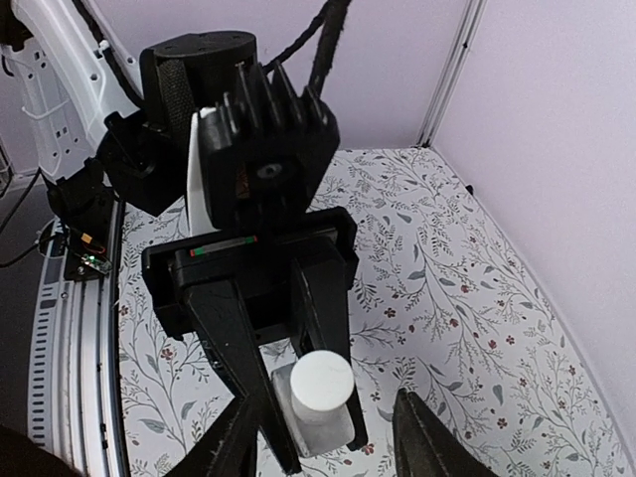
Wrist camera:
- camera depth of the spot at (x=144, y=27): 46 cm
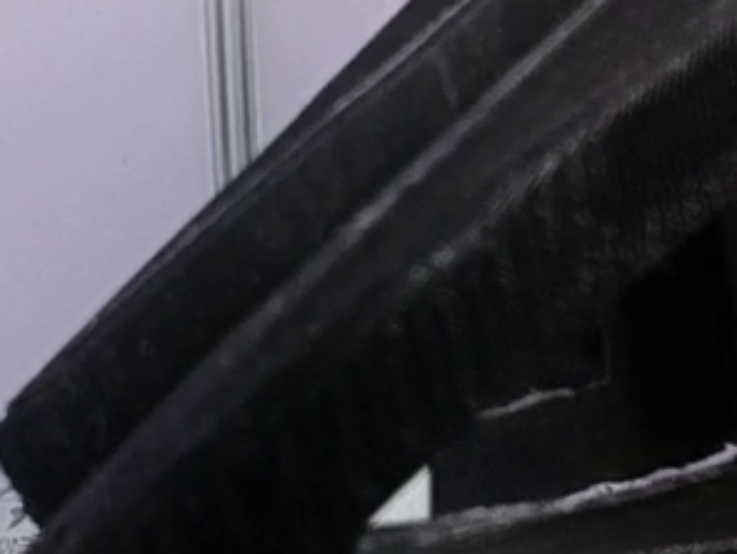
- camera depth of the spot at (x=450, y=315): 5 cm
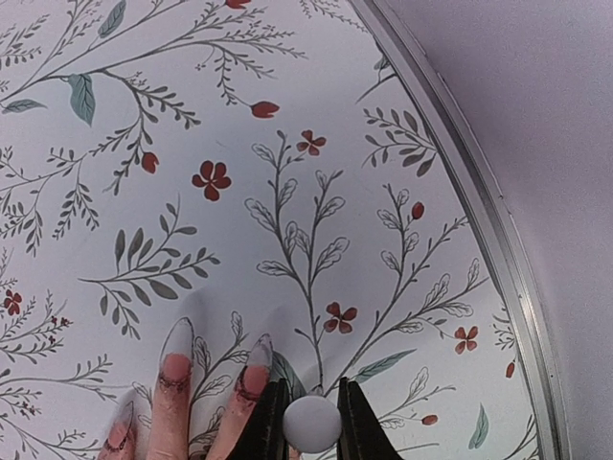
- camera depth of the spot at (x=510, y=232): 19 cm
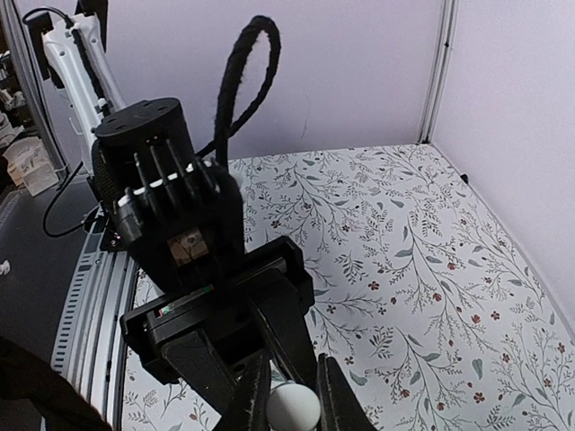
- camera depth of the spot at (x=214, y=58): 60 cm
